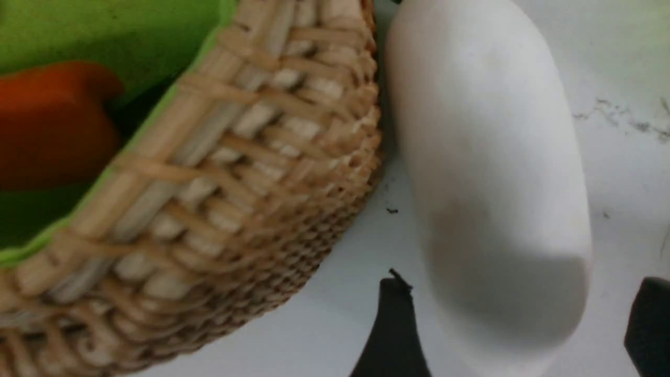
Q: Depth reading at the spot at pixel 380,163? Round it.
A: 16 centimeters
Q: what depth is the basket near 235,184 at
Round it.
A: 7 centimeters
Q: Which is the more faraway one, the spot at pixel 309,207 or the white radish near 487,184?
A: the white radish near 487,184
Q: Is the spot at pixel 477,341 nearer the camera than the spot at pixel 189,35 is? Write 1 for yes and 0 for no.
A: 1
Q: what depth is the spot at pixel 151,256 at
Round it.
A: 7 centimeters
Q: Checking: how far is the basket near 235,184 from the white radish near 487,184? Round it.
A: 8 centimeters
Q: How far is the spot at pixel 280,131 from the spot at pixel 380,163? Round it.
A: 9 centimeters
